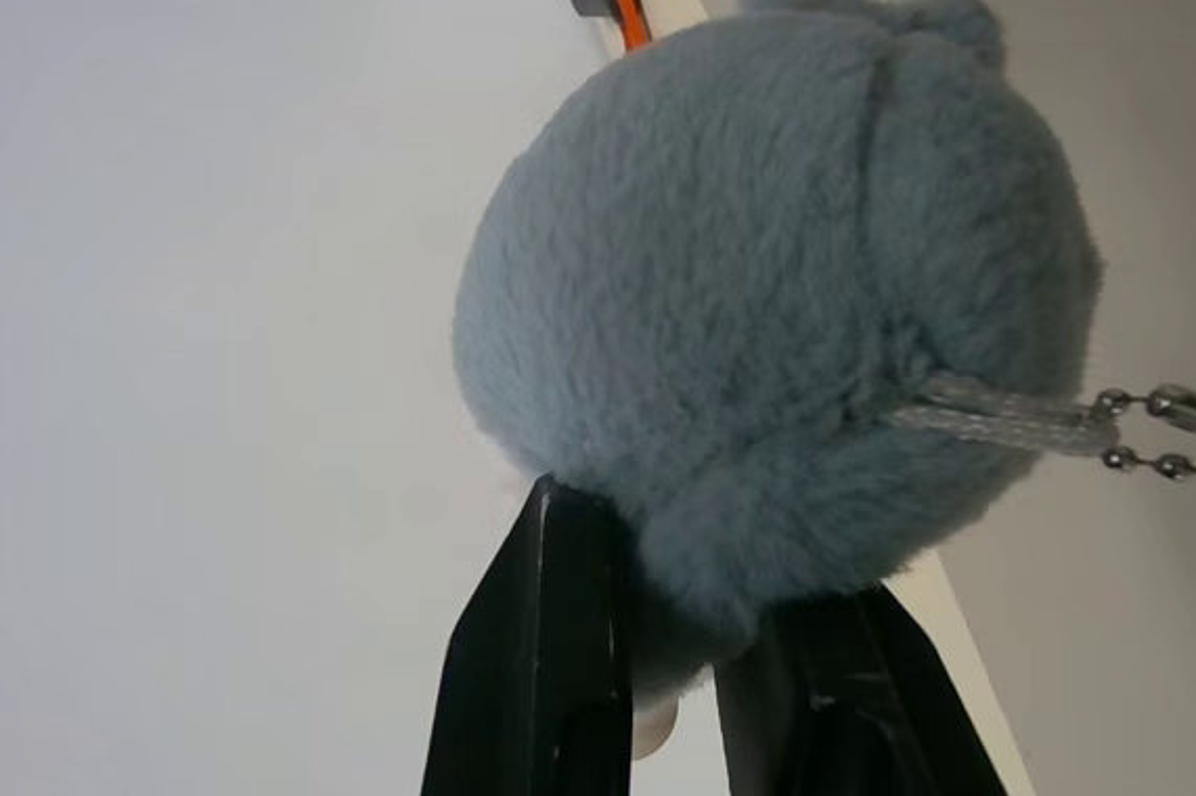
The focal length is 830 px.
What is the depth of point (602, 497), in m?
0.076
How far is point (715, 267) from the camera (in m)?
0.068
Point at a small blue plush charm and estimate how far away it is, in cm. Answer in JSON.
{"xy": [792, 233], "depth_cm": 6.7}
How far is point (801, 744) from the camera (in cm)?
6.3
